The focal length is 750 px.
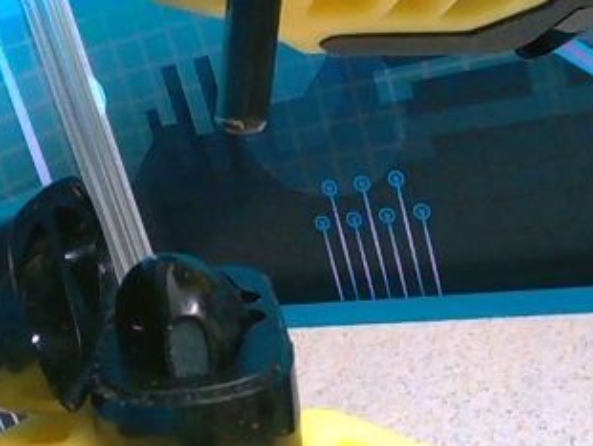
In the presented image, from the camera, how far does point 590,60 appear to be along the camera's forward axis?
2.232 ft

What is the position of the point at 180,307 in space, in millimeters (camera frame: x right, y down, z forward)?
(-10, 8, 67)

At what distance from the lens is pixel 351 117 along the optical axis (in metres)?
0.774

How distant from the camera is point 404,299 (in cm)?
82.5

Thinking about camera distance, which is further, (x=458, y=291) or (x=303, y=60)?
(x=458, y=291)

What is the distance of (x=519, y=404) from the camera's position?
0.608 m

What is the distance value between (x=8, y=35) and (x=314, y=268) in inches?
17.02

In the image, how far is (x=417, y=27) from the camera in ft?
0.362

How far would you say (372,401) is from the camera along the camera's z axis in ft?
2.162

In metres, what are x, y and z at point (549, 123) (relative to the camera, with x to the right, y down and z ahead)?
(0.232, -0.093, 0.714)

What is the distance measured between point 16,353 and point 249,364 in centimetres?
2.2

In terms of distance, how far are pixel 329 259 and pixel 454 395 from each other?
252mm

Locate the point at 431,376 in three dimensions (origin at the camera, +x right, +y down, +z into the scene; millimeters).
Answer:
(114, 131, 672)

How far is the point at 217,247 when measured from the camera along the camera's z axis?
89.6cm

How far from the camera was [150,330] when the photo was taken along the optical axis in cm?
6.8

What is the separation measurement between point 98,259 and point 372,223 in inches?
29.11

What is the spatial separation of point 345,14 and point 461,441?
530mm

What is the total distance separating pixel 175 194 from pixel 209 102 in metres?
0.128

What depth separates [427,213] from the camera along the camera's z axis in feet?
2.592

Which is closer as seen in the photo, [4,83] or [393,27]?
[393,27]

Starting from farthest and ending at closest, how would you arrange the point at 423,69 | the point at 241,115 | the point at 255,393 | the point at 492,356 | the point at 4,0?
the point at 4,0
the point at 423,69
the point at 492,356
the point at 241,115
the point at 255,393

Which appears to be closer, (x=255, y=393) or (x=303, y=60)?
(x=255, y=393)

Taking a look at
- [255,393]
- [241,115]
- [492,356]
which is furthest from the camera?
[492,356]
